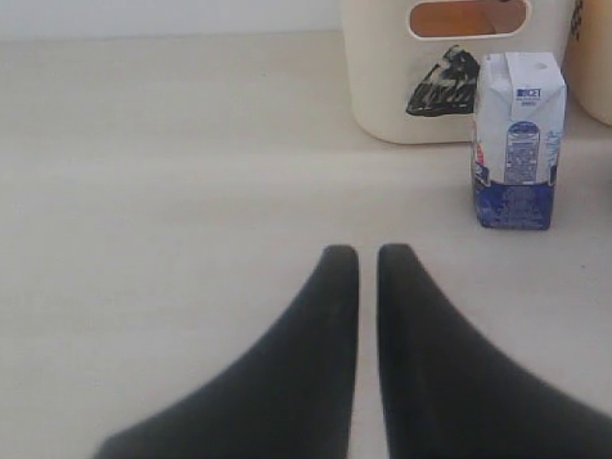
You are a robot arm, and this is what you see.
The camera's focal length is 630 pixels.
[request] To center the gripper on the circle bin at pixel <414, 79>, go left or right? Format: JSON
[reply] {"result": "right"}
[request] left/right distance from the fingertips to the white carton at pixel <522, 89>
Measure in cm. Format: JSON Positive means right.
[reply] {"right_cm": 8.1}
[request] Is the circle bin at pixel <414, 79> beyond where the jaws end up after a 80 cm advance along their pointing direction? Format: JSON
[reply] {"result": false}
[request] Along the line the hand is pointing, how far ahead of the fingertips does the white carton lie (cm)? Format: JSON
[reply] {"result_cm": 23.3}
